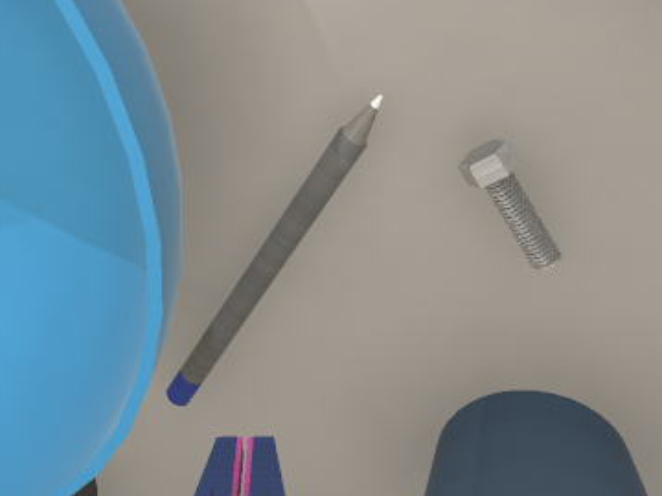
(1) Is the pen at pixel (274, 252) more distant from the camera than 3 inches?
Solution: Yep
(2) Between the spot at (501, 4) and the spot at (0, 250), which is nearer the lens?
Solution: spot at (501, 4)
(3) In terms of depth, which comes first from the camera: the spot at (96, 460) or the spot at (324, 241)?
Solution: spot at (96, 460)
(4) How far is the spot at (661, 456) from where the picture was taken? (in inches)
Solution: 8.5
